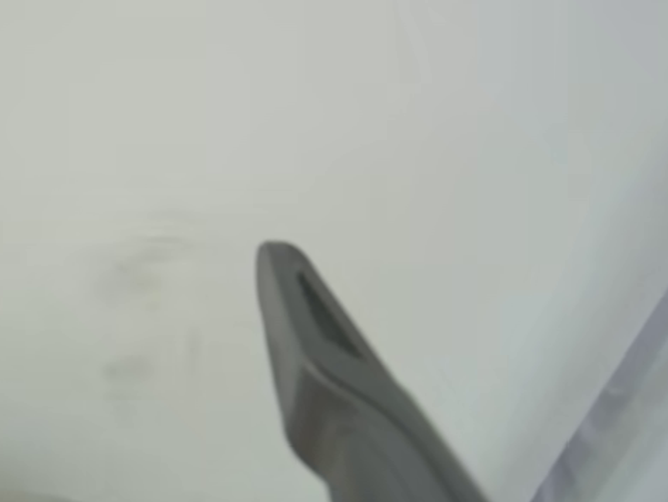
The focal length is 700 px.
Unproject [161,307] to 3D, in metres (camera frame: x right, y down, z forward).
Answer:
(-0.134, 0.046, 0.541)

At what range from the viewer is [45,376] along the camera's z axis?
1.704 ft

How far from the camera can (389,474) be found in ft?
0.252

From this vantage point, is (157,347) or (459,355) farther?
(459,355)

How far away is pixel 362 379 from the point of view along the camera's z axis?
0.281 feet

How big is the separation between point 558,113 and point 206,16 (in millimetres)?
297

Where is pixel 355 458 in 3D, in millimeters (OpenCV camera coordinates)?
(2, 23, 80)

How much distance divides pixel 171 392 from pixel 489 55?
1.189ft

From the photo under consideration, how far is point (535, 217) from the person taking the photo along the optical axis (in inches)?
25.62

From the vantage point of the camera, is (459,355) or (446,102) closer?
(446,102)

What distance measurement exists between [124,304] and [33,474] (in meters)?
0.176

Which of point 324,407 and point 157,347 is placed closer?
point 324,407

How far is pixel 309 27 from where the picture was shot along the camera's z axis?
50.2 cm

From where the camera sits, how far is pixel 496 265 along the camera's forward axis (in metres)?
0.658

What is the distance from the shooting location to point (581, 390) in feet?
2.511

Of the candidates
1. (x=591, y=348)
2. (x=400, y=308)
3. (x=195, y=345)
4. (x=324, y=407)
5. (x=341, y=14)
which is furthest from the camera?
(x=591, y=348)

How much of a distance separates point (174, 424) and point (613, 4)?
1.558 ft

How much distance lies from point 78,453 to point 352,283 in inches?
10.74

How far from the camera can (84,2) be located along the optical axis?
425 millimetres

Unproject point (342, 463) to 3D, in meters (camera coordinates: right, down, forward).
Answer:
(0.001, 0.024, 0.083)

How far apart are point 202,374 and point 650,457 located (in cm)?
37.1

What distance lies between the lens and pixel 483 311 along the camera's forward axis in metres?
0.676

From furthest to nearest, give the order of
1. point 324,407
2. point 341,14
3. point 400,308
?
point 400,308, point 341,14, point 324,407
